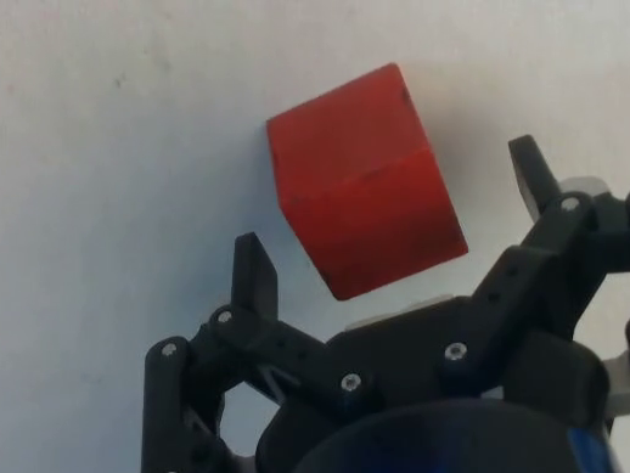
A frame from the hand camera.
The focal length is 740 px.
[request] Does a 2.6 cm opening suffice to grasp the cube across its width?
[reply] No
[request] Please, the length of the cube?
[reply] 6.8 cm
